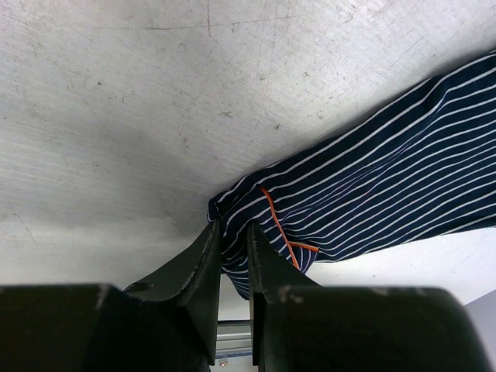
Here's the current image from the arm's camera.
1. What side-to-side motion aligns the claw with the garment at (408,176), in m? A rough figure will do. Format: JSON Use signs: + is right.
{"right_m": 0.09}
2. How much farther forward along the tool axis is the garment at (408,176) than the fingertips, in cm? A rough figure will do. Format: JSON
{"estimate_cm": 3}
